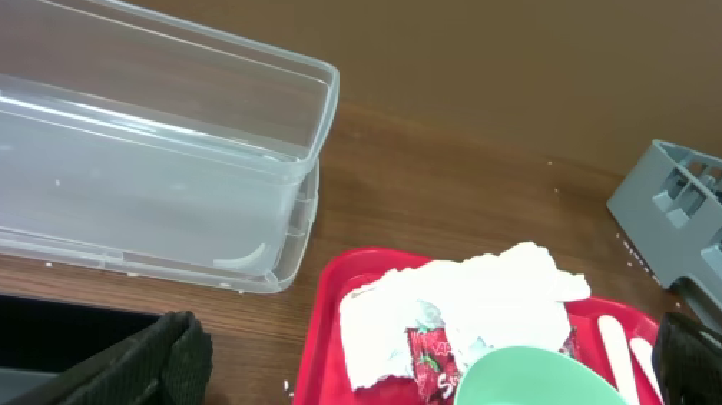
Is the red tray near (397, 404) inside 10 centimetres of the manipulator's finger tips? no
